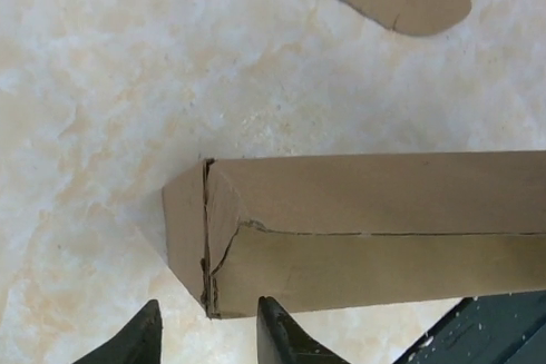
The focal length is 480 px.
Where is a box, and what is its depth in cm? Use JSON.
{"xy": [366, 229], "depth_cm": 14.2}
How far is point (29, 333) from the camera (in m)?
0.348
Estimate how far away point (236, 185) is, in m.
0.156
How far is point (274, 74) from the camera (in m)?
0.369
